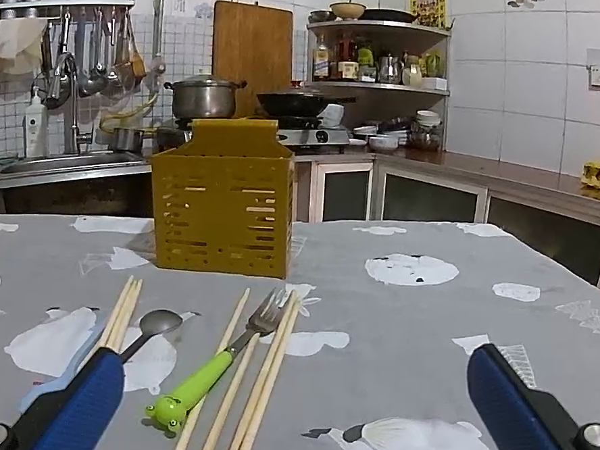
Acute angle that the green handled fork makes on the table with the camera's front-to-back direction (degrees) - 18°
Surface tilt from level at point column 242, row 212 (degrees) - 90°
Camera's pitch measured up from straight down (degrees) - 73°
